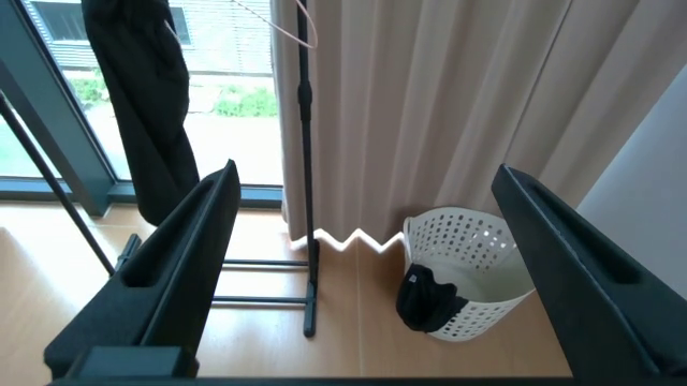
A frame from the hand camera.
further back: pixel (450, 226) or pixel (620, 40) ... pixel (450, 226)
pixel (361, 148) distance from pixel (44, 273) ... 126.9 cm
true distance pixel (450, 226) to pixel (620, 40) ... 71.9 cm
distance camera to pixel (625, 98) ... 99.5 cm
